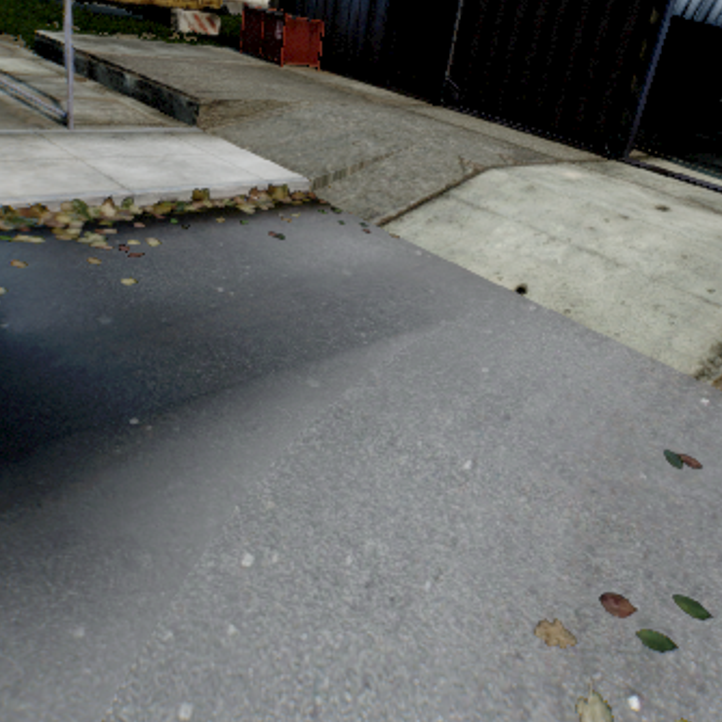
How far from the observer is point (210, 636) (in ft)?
10.9

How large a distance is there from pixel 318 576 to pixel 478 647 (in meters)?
0.88

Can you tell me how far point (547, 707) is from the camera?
3206 millimetres

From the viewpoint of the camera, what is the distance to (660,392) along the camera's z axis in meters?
6.03

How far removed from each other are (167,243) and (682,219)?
664 cm

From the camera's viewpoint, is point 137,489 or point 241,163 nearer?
point 137,489

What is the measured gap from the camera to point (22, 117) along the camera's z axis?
10.4 meters

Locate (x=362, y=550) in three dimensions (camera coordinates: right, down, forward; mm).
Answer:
(19, 1023, 3905)

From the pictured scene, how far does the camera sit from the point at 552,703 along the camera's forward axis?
10.6 feet

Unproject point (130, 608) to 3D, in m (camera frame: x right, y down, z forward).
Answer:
(-1.06, 1.13, 3.40)

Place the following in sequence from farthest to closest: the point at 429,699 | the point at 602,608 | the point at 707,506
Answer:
the point at 707,506 → the point at 602,608 → the point at 429,699

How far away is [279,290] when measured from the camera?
6760 mm

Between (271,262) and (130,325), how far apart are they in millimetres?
2004

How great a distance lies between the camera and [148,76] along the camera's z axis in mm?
12336

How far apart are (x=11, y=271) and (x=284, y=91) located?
8.47m

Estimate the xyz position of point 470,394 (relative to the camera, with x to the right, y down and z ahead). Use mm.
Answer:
(889, 250, 5536)

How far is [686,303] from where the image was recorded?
723cm

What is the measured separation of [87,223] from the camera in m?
7.56

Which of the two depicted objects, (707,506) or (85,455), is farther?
(707,506)

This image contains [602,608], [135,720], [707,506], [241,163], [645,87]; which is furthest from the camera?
[645,87]

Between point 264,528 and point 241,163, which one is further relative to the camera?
point 241,163

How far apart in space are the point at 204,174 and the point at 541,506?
671cm

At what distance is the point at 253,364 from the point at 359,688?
9.28 feet
